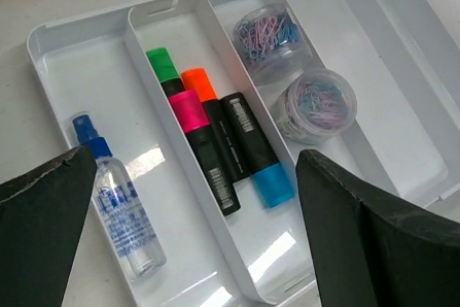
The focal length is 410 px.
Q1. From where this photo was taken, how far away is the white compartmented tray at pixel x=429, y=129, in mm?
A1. 425

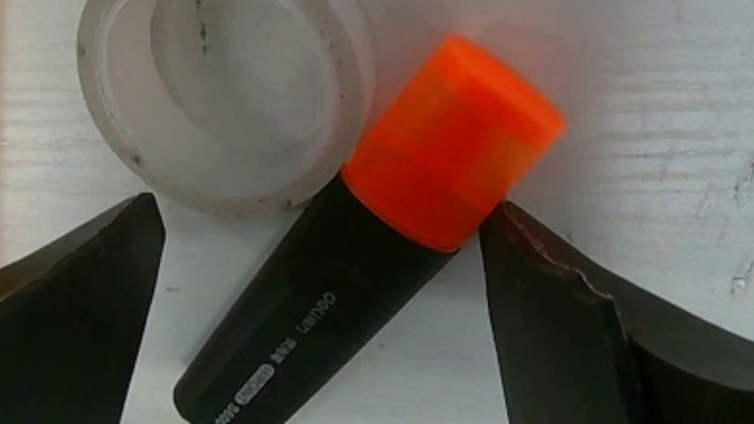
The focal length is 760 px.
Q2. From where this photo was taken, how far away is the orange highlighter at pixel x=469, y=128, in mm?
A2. 128

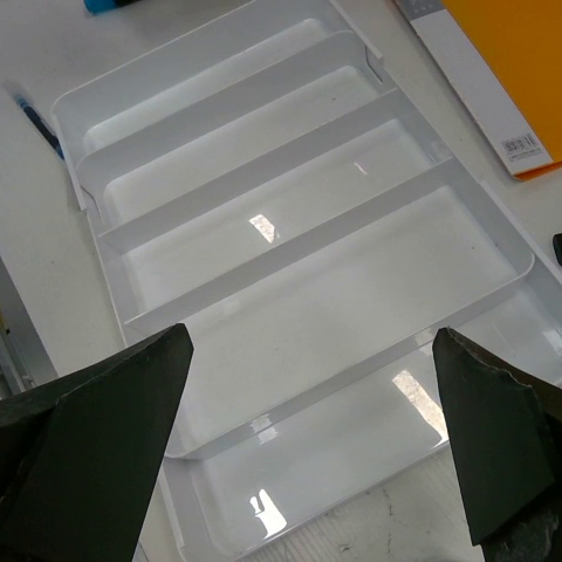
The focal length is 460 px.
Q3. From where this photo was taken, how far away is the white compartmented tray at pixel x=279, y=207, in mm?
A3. 371

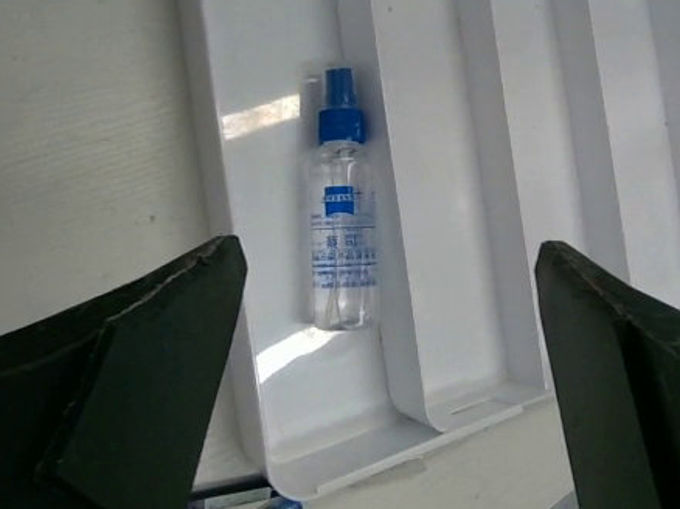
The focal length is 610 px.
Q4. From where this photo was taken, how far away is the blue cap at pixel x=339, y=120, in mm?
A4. 296

